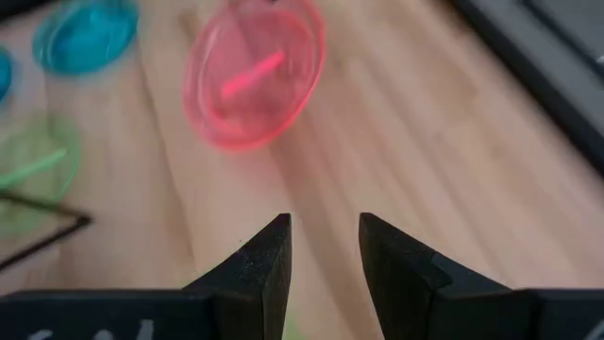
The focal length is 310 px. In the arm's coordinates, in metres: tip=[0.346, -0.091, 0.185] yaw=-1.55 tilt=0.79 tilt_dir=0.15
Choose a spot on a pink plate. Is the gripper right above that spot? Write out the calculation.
Pink plate: pixel (255, 70)
Spot straight below the gripper: (338, 278)
Gap right in the picture ≈ -0.090 m
Gap up in the picture ≈ 0.244 m
Picture right, in the arm's axes = (cos(yaw), sin(yaw)) = (cos(-1.55), sin(-1.55)) = (0.021, -1.000)
Picture up, in the arm's axes = (-sin(yaw), cos(yaw)) = (1.000, 0.021)
Move = gap right × picture right + gap up × picture up = -0.090 × (0.021, -1.000) + 0.244 × (1.000, 0.021) = (0.242, 0.095) m
Target = tip + move = (0.346, -0.091) + (0.242, 0.095) = (0.588, 0.004) m
Distance to move = √(0.242² + 0.095²) = 0.260 m
Lined up (within 0.02 m)? 0.260 ≥ 0.02, so no
